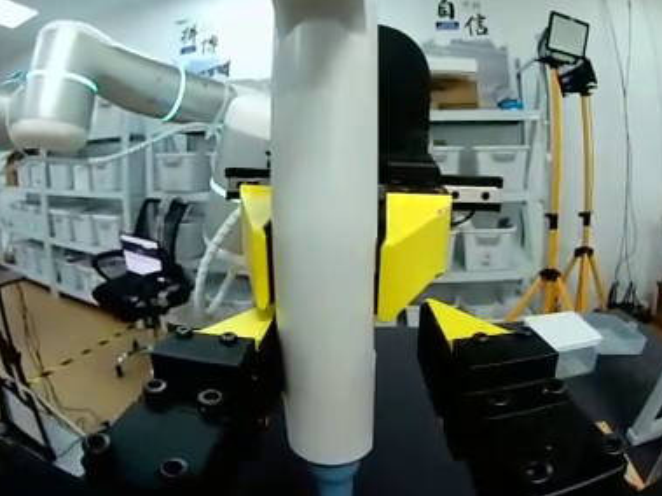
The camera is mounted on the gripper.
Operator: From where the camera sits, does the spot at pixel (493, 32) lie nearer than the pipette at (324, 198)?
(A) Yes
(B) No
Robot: (B) No
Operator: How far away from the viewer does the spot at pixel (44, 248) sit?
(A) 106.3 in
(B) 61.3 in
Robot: (A) 106.3 in
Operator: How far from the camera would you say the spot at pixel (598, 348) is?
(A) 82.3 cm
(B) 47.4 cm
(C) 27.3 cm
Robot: (B) 47.4 cm
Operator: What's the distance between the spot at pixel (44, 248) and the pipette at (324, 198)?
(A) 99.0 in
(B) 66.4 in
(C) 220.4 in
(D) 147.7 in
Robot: (D) 147.7 in
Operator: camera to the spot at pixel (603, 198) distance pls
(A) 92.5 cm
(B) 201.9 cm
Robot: (B) 201.9 cm
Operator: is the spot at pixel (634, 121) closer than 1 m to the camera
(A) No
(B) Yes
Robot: (A) No
